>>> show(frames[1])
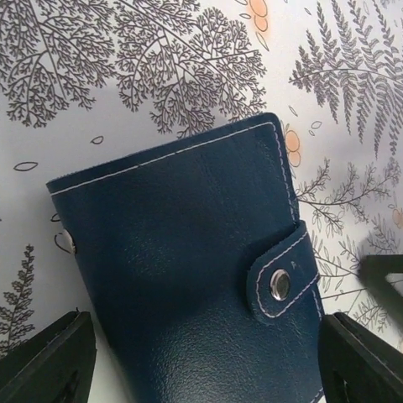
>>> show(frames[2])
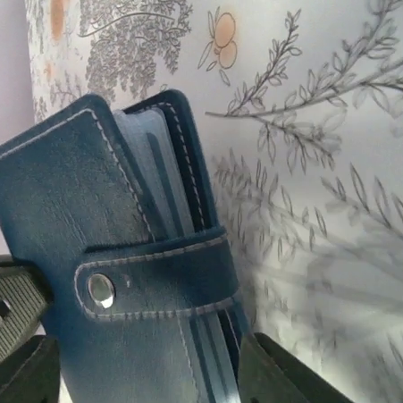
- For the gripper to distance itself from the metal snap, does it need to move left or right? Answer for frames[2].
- Right
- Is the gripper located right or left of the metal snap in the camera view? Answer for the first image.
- Left
